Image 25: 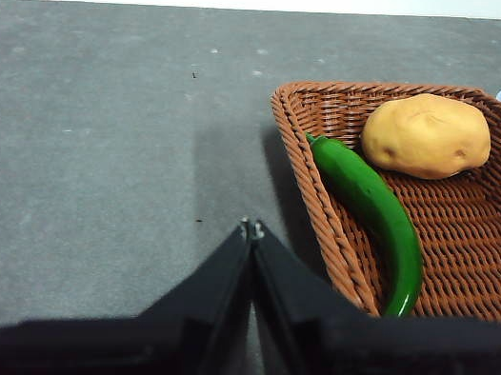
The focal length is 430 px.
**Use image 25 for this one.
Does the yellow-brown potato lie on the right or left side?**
Right.

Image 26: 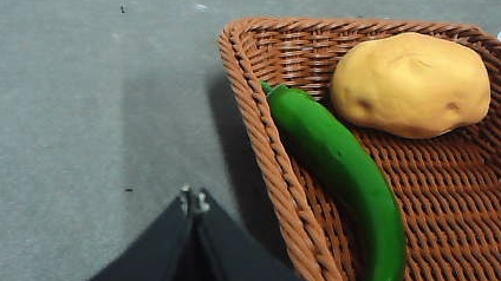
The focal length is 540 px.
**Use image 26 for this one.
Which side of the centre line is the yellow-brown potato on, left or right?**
Right.

